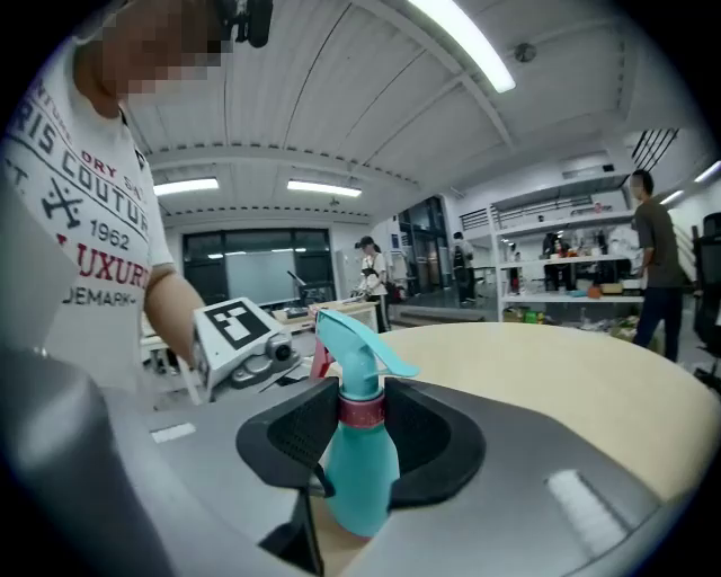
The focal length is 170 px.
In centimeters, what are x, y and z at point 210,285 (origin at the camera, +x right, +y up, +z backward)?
(-338.8, 18.4, -308.6)

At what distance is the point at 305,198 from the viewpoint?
10.621 feet

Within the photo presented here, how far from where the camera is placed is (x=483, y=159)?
1.960 m

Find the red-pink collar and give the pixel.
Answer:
(361, 414)

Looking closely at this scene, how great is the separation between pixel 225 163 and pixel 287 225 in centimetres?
211.2

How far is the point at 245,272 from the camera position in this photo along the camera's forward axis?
349.1 cm

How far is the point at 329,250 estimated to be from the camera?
14.693ft

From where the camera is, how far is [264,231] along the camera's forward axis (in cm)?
367.3

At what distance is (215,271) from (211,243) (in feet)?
2.092

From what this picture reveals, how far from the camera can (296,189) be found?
2.840m

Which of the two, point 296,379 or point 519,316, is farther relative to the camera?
point 519,316

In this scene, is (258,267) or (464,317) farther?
(258,267)

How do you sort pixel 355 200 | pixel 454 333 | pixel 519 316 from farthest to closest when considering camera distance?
pixel 355 200 → pixel 519 316 → pixel 454 333

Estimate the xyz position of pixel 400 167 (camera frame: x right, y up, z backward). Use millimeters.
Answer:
(674, 2177, -2501)

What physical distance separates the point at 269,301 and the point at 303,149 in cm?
324.3

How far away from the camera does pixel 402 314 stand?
3901 mm

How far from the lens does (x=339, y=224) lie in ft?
14.140

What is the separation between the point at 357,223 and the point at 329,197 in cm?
133.7
